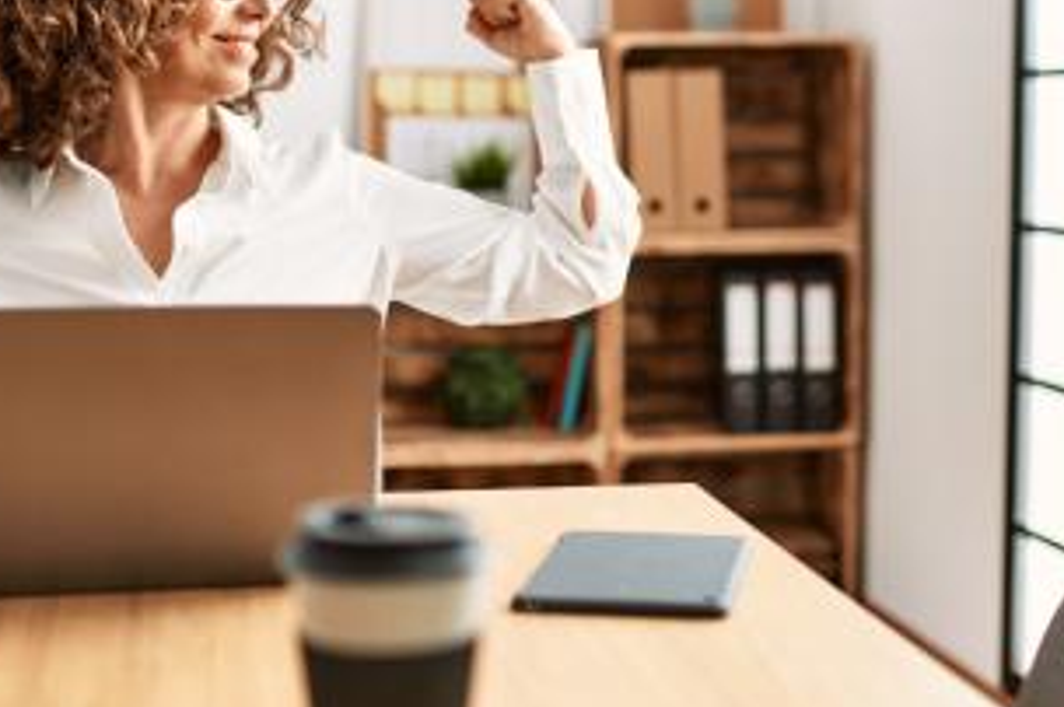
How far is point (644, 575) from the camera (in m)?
1.678
